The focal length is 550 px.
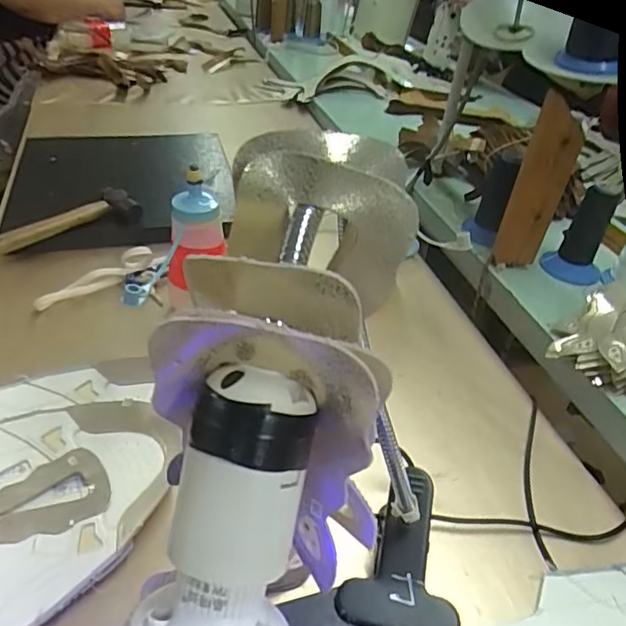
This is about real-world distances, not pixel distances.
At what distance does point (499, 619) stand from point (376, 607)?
95 millimetres

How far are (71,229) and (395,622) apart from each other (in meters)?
0.55

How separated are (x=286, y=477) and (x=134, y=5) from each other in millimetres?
1861

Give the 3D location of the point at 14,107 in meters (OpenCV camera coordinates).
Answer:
(-0.756, -0.522, 1.399)

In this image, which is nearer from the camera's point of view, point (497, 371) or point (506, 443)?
point (506, 443)

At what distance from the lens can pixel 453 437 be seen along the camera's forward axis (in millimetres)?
492

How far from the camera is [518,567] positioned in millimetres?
395

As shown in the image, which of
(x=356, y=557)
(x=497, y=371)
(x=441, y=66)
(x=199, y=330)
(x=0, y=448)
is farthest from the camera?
(x=441, y=66)

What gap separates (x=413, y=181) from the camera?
2.690 feet

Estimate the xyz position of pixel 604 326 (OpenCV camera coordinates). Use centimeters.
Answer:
(28.0, 1.3, 52.9)

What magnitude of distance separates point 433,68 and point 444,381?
40.01 inches

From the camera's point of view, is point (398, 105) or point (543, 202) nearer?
point (543, 202)

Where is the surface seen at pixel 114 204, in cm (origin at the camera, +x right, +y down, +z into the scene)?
(-24.4, -13.4, 67.9)

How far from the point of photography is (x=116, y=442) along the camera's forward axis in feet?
1.45

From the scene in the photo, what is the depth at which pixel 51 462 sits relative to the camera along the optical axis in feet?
1.38

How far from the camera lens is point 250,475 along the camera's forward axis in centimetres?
15.1

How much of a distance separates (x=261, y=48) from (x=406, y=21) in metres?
0.42

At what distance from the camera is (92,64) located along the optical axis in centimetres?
113.3

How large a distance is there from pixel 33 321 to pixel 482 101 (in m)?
1.06

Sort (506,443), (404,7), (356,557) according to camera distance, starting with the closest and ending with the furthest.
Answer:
(356,557) < (506,443) < (404,7)

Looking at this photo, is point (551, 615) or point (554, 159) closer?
point (551, 615)

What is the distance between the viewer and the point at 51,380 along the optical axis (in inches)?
19.19

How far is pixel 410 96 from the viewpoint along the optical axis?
3.681 ft
